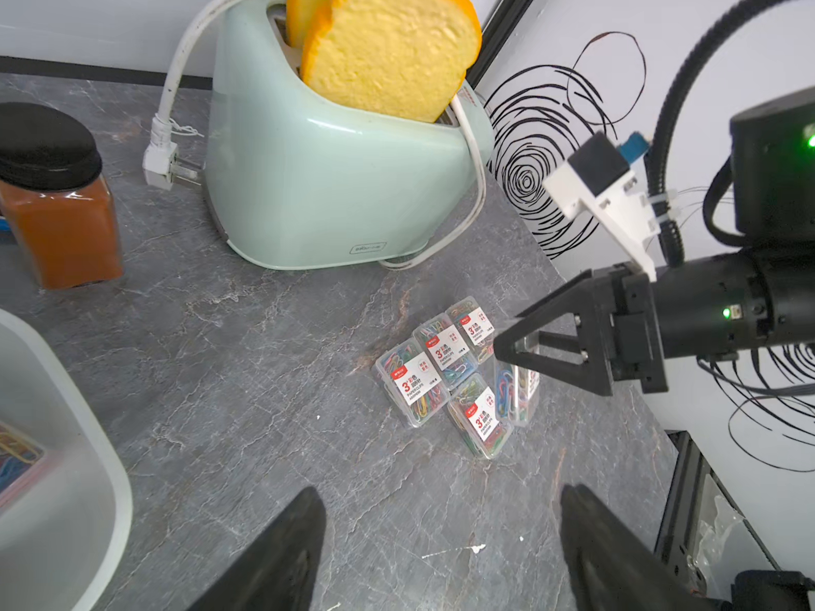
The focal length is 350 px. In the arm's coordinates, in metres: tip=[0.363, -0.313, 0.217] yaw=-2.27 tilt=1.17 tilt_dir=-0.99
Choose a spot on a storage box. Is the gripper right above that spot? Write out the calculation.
Storage box: at (110, 473)
Spot straight below the gripper: (275, 538)
Error right in the picture ≈ -0.093 m
Error up in the picture ≈ 0.020 m
Picture right, in the arm's axes = (cos(yaw), sin(yaw)) = (cos(-2.27), sin(-2.27)) = (-0.644, -0.765)
Picture up, in the arm's axes = (-sin(yaw), cos(yaw)) = (0.765, -0.644)
Move = error right × picture right + error up × picture up = -0.093 × (-0.644, -0.765) + 0.020 × (0.765, -0.644) = (0.075, 0.058) m
New position = tip + move = (0.363, -0.313) + (0.075, 0.058) = (0.438, -0.255) m
Length of the move = √(0.075² + 0.058²) = 0.095 m
Lined up (within 0.02 m)? 0.095 ≥ 0.02, so no
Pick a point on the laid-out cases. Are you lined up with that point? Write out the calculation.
Laid-out cases: at (436, 365)
Spot straight below the gripper: (275, 538)
Error right in the picture ≈ 0.114 m
Error up in the picture ≈ 0.141 m
Picture right, in the arm's axes = (cos(yaw), sin(yaw)) = (cos(-2.27), sin(-2.27)) = (-0.644, -0.765)
Picture up, in the arm's axes = (-sin(yaw), cos(yaw)) = (0.765, -0.644)
Move = error right × picture right + error up × picture up = 0.114 × (-0.644, -0.765) + 0.141 × (0.765, -0.644) = (0.034, -0.178) m
New position = tip + move = (0.363, -0.313) + (0.034, -0.178) = (0.397, -0.491) m
Length of the move = √(0.034² + (-0.178)²) = 0.181 m
Lined up (within 0.02 m)? 0.181 ≥ 0.02, so no
